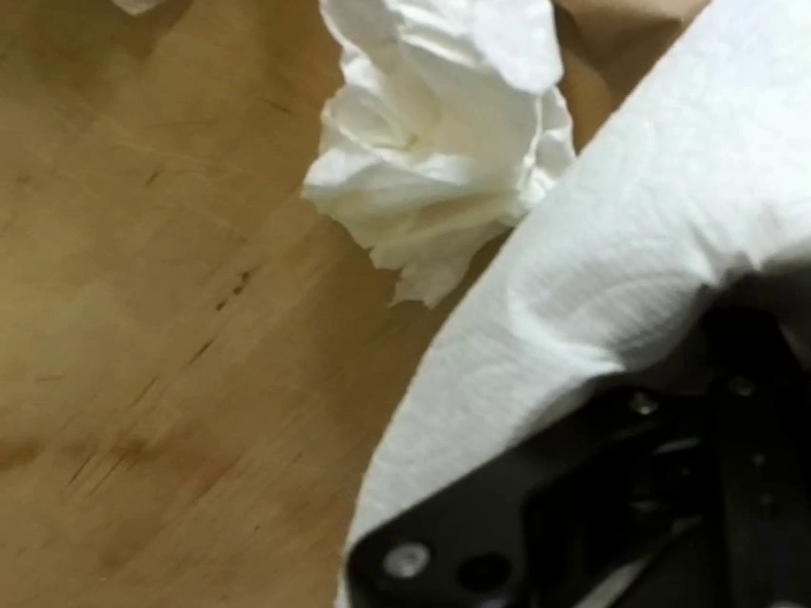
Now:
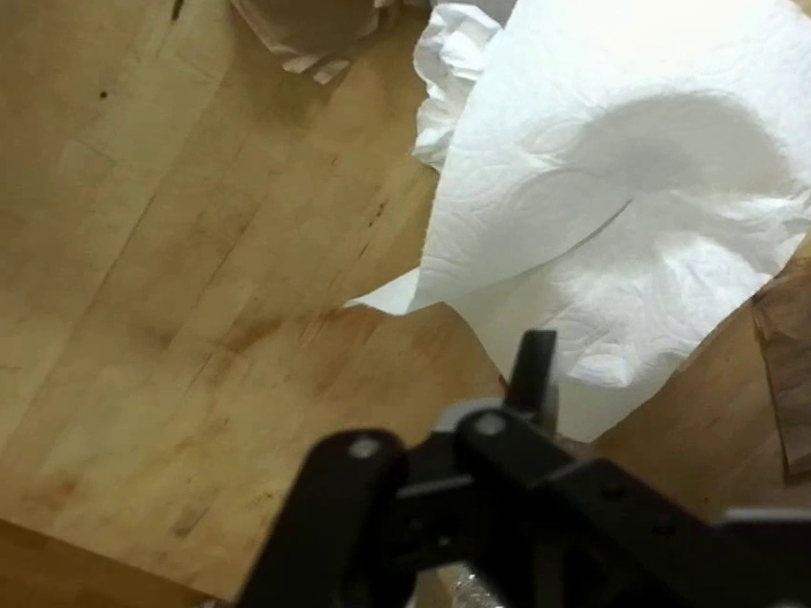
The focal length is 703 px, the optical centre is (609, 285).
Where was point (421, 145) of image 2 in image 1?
[318, 182]
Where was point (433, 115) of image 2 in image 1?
[350, 124]
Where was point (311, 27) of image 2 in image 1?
out of view
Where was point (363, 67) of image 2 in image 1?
out of view
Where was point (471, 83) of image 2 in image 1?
[438, 63]
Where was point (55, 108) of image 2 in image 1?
out of view
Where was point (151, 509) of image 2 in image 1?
out of view
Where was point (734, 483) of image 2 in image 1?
out of view
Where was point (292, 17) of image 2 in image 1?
out of view
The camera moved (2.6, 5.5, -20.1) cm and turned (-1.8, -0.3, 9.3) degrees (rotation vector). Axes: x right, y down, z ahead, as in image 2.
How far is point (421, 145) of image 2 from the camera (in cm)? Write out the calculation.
Match in image 1: (318, 182)
Lens distortion: small
Corrected for the turn = (318, 182) rotated by (1.8, 0.3, -9.3) degrees = (307, 208)
Parallax in x = 307 − 421 = -114 px
Pixels from centre = 307 − 609 = -302 px
Depth = (focal length × move right − pixels from centre × move ahead) / parallax = (703 × 2.6 − (-302) × (-20.1)) / (-114) = (1827.8 − 6070.2) / (-114) = -4242.4 / (-114) = 37.2 cm
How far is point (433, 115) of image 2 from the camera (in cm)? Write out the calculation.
Match in image 1: (350, 124)
Lens distortion: small
Corrected for the turn = (350, 124) rotated by (1.8, 0.3, -9.3) degrees = (328, 145)
Parallax in x = 328 − 433 = -105 px
Pixels from centre = 328 − 609 = -281 px
Depth = (focal length × move right − pixels from centre × move ahead) / parallax = (703 × 2.6 − (-281) × (-20.1)) / (-105) = (1827.8 − 5648.1) / (-105) = -3820.3 / (-105) = 36.4 cm
